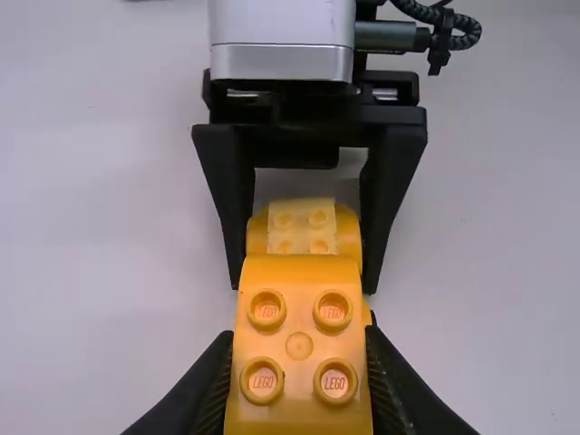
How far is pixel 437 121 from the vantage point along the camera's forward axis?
0.820 ft

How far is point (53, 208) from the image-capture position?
0.231m

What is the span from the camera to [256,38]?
0.100m

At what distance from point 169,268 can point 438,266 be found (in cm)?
14.8

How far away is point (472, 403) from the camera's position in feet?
0.499

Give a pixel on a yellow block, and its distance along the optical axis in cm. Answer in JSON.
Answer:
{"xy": [299, 346], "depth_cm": 8.4}

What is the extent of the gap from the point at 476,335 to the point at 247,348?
0.431 feet

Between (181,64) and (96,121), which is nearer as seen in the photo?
(96,121)

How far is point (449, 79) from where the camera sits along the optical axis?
276 millimetres

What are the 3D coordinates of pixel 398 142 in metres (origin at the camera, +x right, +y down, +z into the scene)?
(0.043, -0.034, 0.152)

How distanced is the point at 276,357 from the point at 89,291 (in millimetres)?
159

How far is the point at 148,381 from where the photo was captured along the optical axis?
16.7 cm

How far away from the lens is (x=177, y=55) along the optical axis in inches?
12.67

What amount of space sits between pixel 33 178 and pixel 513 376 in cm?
31.3

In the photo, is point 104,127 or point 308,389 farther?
point 104,127

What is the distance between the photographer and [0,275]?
20.5cm

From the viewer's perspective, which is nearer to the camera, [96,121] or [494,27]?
[96,121]

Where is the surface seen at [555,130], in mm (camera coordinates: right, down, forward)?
(175, -61, 237)
